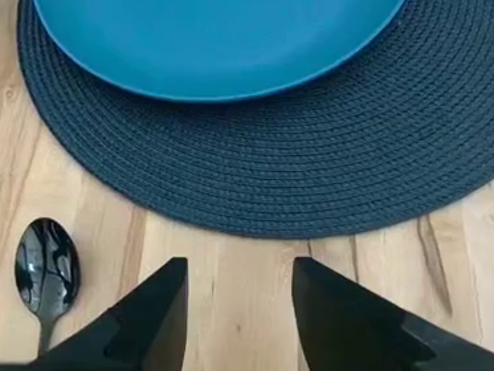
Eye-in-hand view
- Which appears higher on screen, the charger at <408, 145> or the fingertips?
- The charger at <408, 145>.
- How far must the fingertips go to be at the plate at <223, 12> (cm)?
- Around 23.7 cm.
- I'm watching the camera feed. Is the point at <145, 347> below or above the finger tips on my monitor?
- Below.
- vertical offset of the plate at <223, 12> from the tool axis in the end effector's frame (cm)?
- 7.3 cm up.
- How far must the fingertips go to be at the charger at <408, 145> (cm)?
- Around 18.7 cm.
